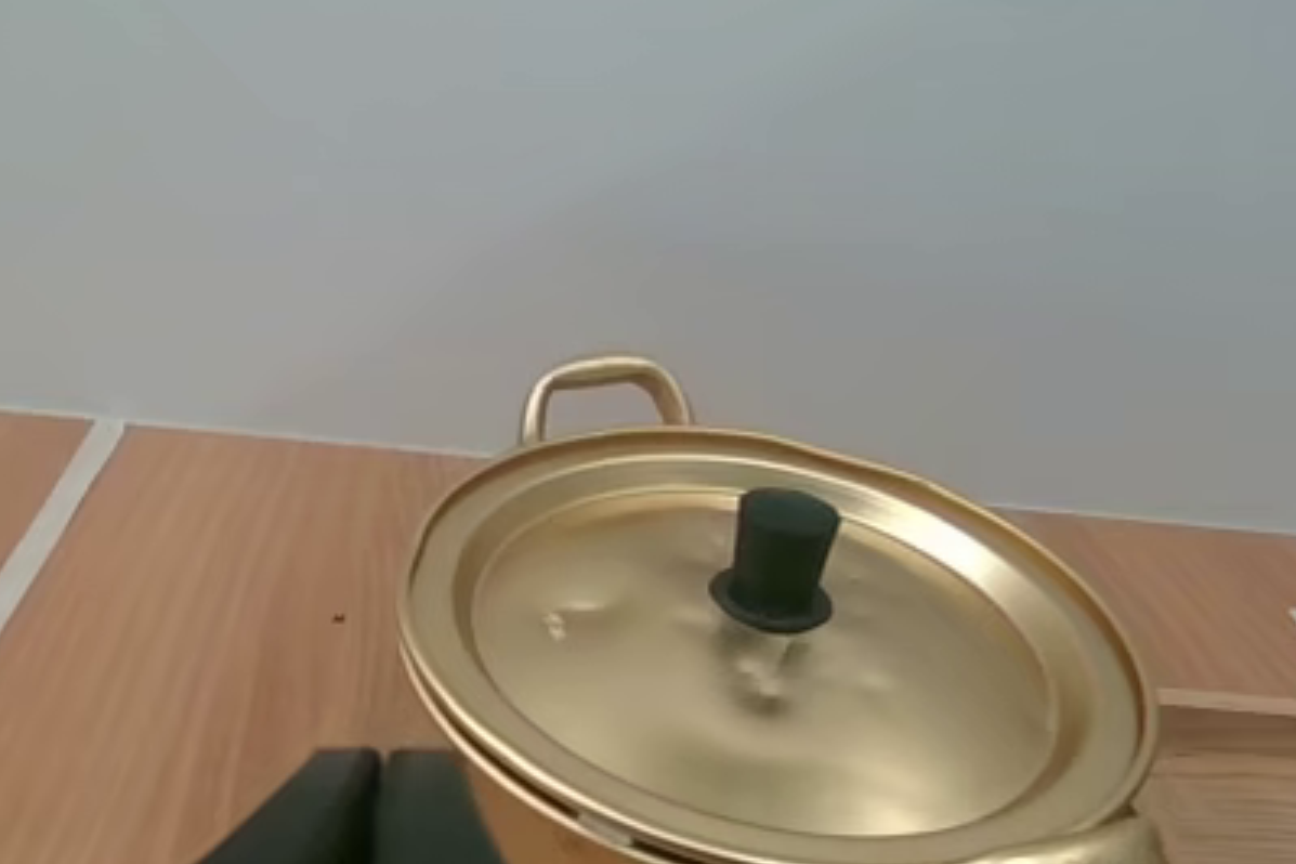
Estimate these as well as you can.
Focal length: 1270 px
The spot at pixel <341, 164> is 0.112 m above the tabletop.
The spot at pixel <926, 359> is 0.059 m above the tabletop.
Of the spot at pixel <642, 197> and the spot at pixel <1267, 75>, the spot at pixel <642, 197> is lower.
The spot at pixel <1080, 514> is 0.000 m above the tabletop.
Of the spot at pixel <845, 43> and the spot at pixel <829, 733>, the spot at pixel <845, 43> is higher.
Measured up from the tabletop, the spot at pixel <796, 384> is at 0.044 m.
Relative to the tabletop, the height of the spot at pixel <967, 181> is 0.128 m.
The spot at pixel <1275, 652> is 0.000 m above the tabletop.
